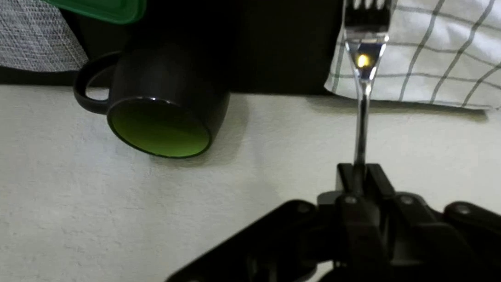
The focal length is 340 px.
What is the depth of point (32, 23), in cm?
32.3
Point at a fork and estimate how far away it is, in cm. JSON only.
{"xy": [368, 37], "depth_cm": 15.8}
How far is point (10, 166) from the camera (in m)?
0.35
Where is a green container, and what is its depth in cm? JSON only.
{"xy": [111, 2], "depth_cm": 27.4}
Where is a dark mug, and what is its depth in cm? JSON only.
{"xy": [164, 105], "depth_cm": 26.6}
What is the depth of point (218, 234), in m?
0.32
